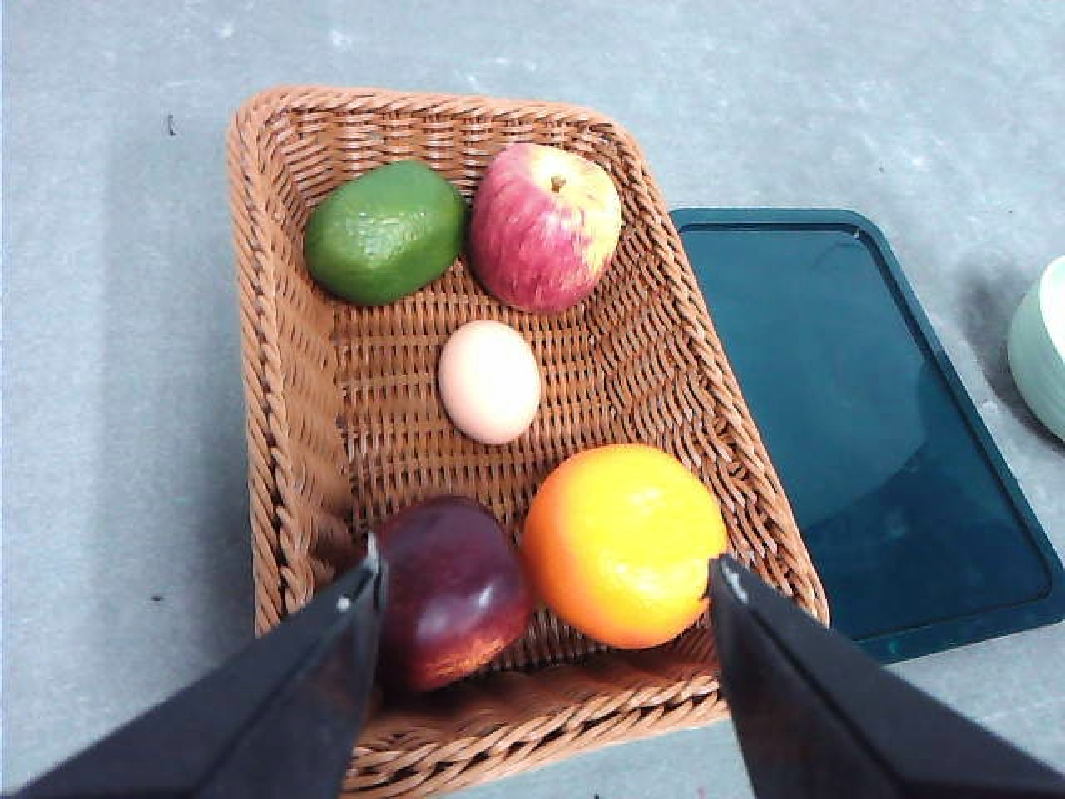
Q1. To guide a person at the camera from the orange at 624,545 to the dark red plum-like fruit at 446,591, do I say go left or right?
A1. Left.

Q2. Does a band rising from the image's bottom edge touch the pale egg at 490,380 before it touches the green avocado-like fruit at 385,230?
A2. Yes.

